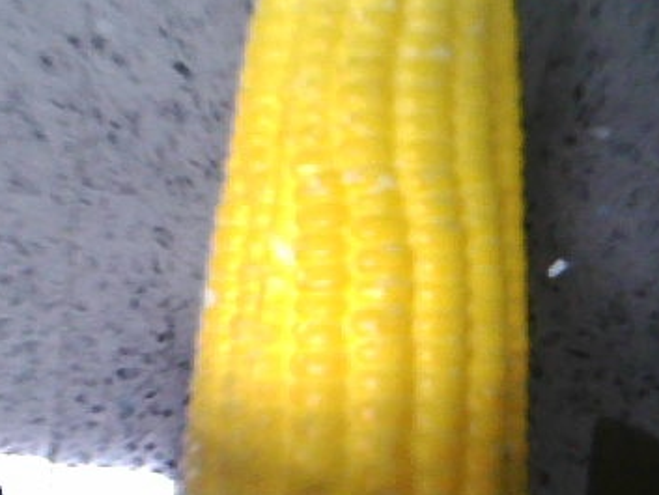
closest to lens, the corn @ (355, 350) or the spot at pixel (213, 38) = corn @ (355, 350)
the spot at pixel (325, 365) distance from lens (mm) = 118
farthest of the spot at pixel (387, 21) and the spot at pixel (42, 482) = spot at pixel (42, 482)
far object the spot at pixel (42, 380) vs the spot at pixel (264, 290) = spot at pixel (42, 380)
